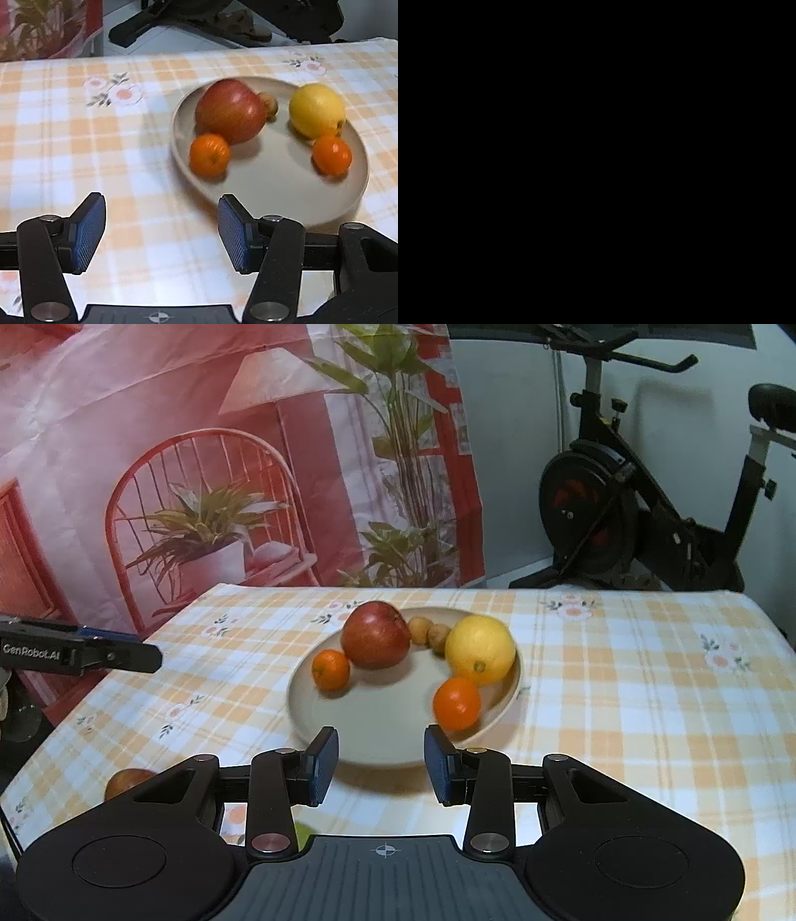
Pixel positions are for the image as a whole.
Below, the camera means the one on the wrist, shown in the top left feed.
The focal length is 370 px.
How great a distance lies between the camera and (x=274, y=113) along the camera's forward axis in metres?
0.391

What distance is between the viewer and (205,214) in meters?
0.313

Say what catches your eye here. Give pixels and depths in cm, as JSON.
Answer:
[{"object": "plate", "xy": [352, 197], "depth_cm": 31.8}, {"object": "worktop", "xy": [18, 155], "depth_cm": 32.2}, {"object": "apple", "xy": [231, 111], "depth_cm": 32.5}, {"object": "lemon", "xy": [317, 110], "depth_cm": 35.2}]

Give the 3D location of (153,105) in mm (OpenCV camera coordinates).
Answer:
(-49, -61, 399)

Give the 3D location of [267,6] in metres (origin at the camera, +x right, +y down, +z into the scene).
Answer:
(0.258, -0.551, 1.253)

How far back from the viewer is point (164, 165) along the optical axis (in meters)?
0.343

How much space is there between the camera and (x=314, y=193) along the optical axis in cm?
33.9

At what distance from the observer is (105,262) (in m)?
0.269

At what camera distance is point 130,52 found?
134.4 cm

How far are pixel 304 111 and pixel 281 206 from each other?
100 mm

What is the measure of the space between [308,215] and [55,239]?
260 millimetres

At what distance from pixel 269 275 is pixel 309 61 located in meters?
0.490

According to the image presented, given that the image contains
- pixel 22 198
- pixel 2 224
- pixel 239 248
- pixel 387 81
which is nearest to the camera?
pixel 239 248

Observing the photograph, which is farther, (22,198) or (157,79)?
(157,79)

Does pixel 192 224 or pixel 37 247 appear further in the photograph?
pixel 192 224

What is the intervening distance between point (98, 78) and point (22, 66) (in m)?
0.106

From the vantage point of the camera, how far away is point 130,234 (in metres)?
0.289

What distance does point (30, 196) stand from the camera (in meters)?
0.295
